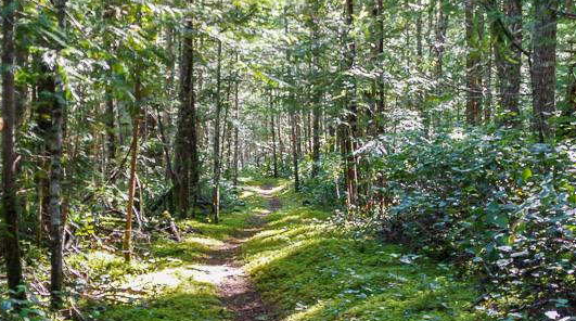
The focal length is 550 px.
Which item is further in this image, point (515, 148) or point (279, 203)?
point (279, 203)

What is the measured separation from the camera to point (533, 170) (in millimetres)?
7628

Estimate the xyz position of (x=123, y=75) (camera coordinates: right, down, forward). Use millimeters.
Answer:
(-2489, -1291, 8342)

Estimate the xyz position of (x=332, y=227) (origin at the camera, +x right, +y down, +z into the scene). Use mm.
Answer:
(1188, 1761, 14868)

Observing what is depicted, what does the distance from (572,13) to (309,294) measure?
5945 mm

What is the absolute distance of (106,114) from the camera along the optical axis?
10216 millimetres

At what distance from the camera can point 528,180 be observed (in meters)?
7.23

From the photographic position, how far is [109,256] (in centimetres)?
1100

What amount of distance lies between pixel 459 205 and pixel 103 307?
5.76m

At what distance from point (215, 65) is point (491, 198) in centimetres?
1466

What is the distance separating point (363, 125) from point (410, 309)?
33.4 ft

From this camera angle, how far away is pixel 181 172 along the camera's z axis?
56.2 ft

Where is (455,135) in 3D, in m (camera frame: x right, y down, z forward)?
(3.03, -0.47, 9.98)

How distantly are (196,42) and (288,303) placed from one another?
9.92m

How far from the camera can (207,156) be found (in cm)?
2653

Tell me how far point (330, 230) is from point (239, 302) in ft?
16.0

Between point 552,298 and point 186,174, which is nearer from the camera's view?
point 552,298

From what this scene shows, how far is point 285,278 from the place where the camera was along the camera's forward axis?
34.9ft

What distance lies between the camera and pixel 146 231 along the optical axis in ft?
45.2

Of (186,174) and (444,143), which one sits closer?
(444,143)

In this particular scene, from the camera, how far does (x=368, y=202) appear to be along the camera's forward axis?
1486 centimetres

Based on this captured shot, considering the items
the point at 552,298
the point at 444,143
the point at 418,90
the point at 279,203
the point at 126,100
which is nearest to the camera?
the point at 552,298

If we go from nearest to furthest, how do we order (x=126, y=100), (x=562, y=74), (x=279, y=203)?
1. (x=126, y=100)
2. (x=562, y=74)
3. (x=279, y=203)
